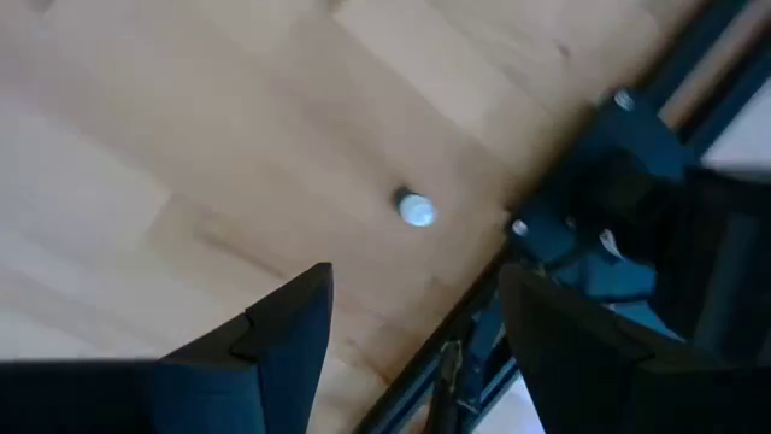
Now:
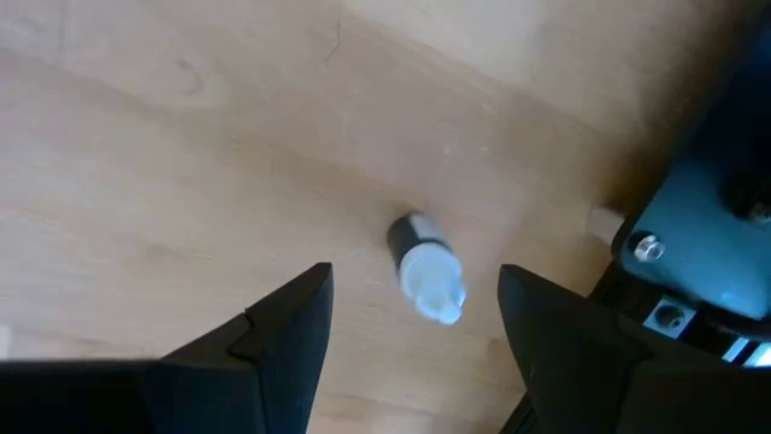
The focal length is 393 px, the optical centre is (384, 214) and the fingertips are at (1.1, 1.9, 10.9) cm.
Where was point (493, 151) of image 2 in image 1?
[455, 166]
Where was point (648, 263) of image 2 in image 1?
[519, 236]
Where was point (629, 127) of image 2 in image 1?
[523, 169]
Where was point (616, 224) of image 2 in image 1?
[507, 217]
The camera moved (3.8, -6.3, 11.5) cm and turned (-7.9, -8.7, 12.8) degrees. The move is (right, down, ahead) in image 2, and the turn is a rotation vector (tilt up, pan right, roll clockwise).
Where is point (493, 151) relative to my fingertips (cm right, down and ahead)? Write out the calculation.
In image 1: (455, 166)
Lens distortion: small
With the camera's turn undone = (455, 166) rotated by (7.9, 8.7, -12.8) degrees = (502, 84)
Shift in y = 84 − 151 = -67 px
Pixels from centre = 84 − 214 = -130 px
Depth = (focal length × move down − pixels from centre × move ahead) ÷ shift = (393 × (-6.3) − (-130) × 11.5) ÷ (-67) = (-2475.9 − (-1495)) ÷ (-67) = -980.9 ÷ (-67) = 14.6 cm
Right of the camera = (x − centre x) × depth ÷ focal length = (493 − 384) × 14.6 ÷ 393 = 4.0 cm
Down from the camera = (y − centre y) × depth ÷ focal length = (151 − 214) × 14.6 ÷ 393 = -2.3 cm
Offset = (right, down, depth) − fingertips = (4.0, -2.3, 14.6) − (1.1, 1.9, 10.9) = (2.9, -4.2, 3.7) cm
If I closed now, would that point be between the fingertips? no
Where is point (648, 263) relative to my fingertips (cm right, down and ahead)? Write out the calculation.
In image 1: (519, 236)
Lens distortion: small
With the camera's turn undone = (519, 236) rotated by (7.9, 8.7, -12.8) degrees = (586, 142)
Shift in y = 142 − 263 = -121 px
Pixels from centre = 142 − 214 = -72 px
Depth = (focal length × move down − pixels from centre × move ahead) ÷ shift = (393 × (-6.3) − (-72) × 11.5) ÷ (-121) = (-2475.9 − (-828)) ÷ (-121) = -1647.9 ÷ (-121) = 13.6 cm
Right of the camera ≈ 9.3 cm
Down from the camera ≈ 1.7 cm
Offset = (right, down, depth) − fingertips = (9.3, 1.7, 13.6) − (1.1, 1.9, 10.9) = (8.2, -0.2, 2.7) cm
If I closed now, would that point be between the fingertips? no
